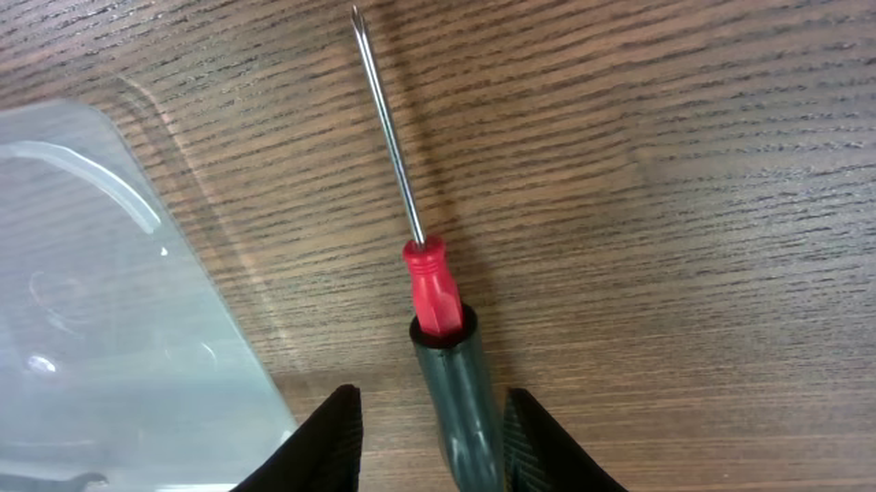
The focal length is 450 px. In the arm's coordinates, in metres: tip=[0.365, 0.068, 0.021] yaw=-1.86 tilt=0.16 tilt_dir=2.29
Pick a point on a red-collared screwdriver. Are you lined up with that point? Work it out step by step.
Red-collared screwdriver: at (435, 289)
Going straight down, the gripper lands at: (439, 351)
Error right in the image ≈ -0.001 m
Error up in the image ≈ 0.015 m
Image right, in the arm's axes = (cos(yaw), sin(yaw)) = (cos(-1.86), sin(-1.86)) = (-0.285, -0.958)
Image up, in the arm's axes = (-sin(yaw), cos(yaw)) = (0.958, -0.285)
Move = error right * image right + error up * image up = -0.001 * (-0.285, -0.958) + 0.015 * (0.958, -0.285) = (0.015, -0.003) m
Target = tip + move = (0.365, 0.068) + (0.015, -0.003) = (0.380, 0.065) m
Length of the move = sqrt(0.015^2 + (-0.003)^2) = 0.015 m
Lined up (within 0.02 m)? 0.015 < 0.02, so yes
